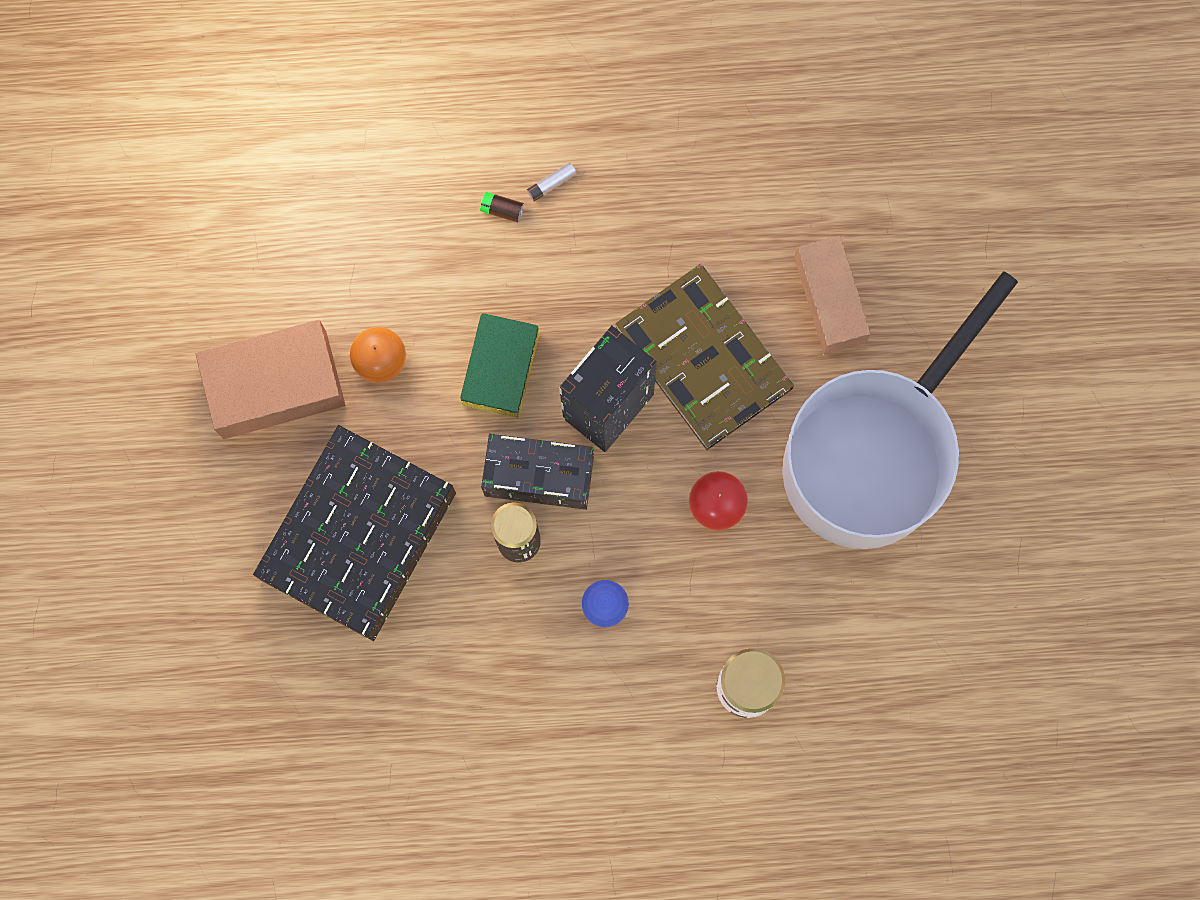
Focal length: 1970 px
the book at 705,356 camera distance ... 2.4 metres
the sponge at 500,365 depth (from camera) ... 2.4 metres
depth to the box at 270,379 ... 2.4 metres
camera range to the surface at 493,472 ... 2.4 metres
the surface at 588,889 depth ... 2.3 metres
